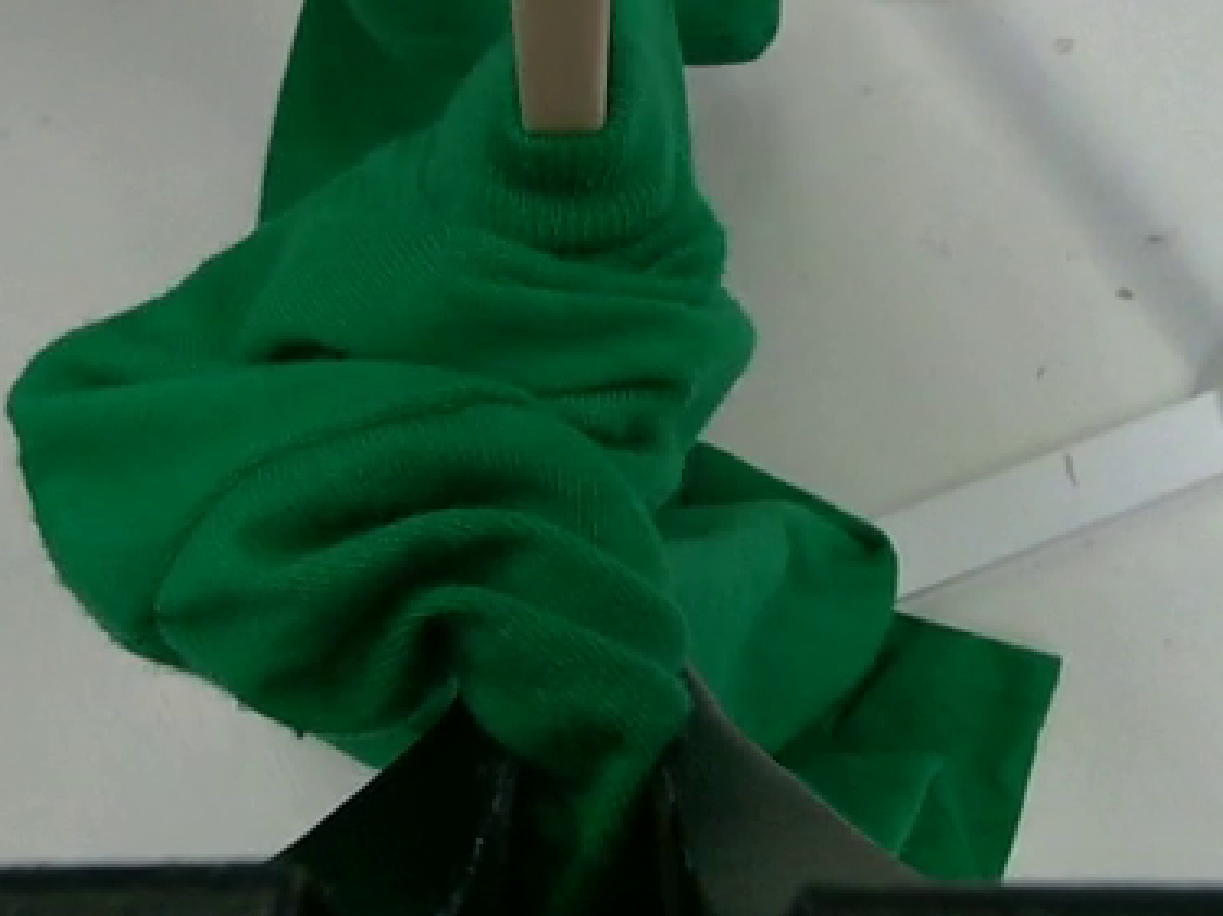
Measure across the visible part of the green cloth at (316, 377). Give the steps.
Actual size: about 6.6 cm
Edge pixels: (26, 480), (721, 234)
Size in the image = sqrt((721 - 26)^2 + (480 - 234)^2) = 737 px
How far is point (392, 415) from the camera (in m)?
0.103
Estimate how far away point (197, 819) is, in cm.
45.0
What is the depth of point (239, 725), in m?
0.458
